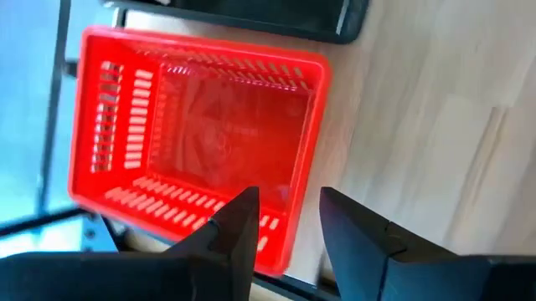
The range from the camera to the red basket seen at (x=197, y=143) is twenty-three centimetres.
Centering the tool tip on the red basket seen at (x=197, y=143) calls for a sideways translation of seven centimetres to the left.
